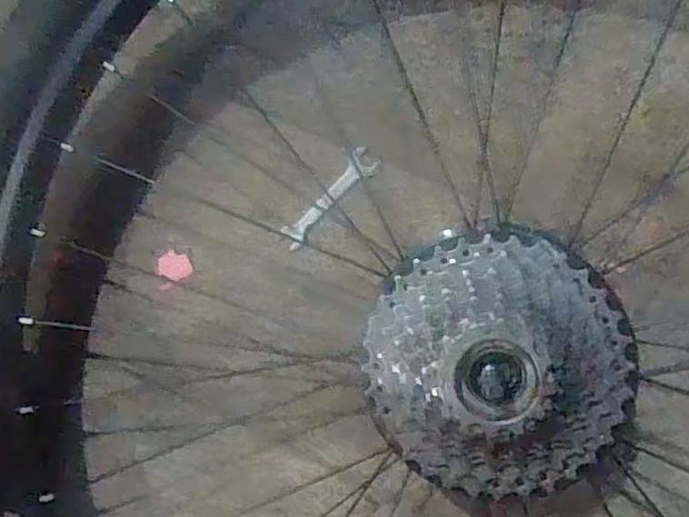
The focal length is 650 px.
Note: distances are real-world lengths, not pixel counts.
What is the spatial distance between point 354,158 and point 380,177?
23mm

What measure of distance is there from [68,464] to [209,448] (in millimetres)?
87

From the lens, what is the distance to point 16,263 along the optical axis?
396 mm

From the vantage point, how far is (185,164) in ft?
1.511

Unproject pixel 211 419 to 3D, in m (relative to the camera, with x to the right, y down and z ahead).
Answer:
(-0.090, 0.108, 0.439)

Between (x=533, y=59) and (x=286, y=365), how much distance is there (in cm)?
26.6

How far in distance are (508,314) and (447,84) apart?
0.213 m

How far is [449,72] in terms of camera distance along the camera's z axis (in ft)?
1.470

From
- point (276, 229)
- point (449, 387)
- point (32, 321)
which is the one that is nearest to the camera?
point (449, 387)

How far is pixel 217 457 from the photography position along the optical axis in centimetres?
43.5

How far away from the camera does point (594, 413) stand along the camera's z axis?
0.996 feet

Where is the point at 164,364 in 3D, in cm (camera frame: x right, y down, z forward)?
(-12.2, 7.2, 44.4)

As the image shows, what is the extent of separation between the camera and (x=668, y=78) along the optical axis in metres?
0.436

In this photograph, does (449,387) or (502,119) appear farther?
(502,119)

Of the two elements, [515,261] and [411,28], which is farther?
[411,28]

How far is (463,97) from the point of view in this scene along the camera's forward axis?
1.462ft

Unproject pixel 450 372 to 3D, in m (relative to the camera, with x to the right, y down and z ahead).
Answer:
(0.047, 0.051, 0.288)

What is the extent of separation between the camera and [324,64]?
461 mm

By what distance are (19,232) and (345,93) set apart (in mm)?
230

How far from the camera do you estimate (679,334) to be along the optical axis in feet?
1.373

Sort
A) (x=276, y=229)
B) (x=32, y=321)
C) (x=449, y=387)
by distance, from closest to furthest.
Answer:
(x=449, y=387) → (x=32, y=321) → (x=276, y=229)

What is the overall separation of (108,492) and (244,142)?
25.2 centimetres

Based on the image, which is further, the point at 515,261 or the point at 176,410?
the point at 176,410
